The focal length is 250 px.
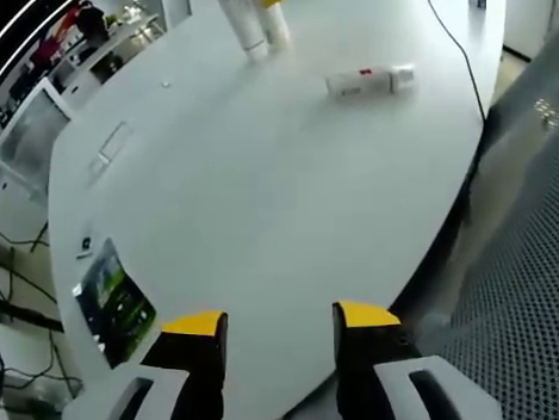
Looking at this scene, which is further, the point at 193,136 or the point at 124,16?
the point at 124,16

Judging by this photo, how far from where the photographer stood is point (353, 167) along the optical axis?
0.243 metres

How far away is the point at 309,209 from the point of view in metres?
0.237

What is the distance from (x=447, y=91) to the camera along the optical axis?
9.85 inches

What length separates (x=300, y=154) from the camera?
0.886 ft

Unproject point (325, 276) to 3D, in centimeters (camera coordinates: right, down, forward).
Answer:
(3.9, 5.6, 20.4)

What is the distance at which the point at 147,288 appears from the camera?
24.9 centimetres

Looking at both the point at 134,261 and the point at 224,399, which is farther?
the point at 134,261

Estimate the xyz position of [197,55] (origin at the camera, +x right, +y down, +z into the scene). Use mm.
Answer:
(-206, -377, 517)

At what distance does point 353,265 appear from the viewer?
0.201m

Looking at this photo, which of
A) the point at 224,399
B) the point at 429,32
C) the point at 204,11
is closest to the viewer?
the point at 224,399

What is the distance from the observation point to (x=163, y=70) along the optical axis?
0.544 metres

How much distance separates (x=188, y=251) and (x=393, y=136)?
25.2 centimetres

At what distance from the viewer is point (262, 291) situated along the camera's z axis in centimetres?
21.4

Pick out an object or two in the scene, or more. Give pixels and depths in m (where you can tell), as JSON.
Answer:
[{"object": "standing white tube", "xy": [231, 10], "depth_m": 0.305}, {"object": "black cable", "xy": [455, 36]}, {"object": "red label", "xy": [366, 72], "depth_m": 0.261}]

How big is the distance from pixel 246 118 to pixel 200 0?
9.498 feet

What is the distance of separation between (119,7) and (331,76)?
6.045m

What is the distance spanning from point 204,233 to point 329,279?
0.139m
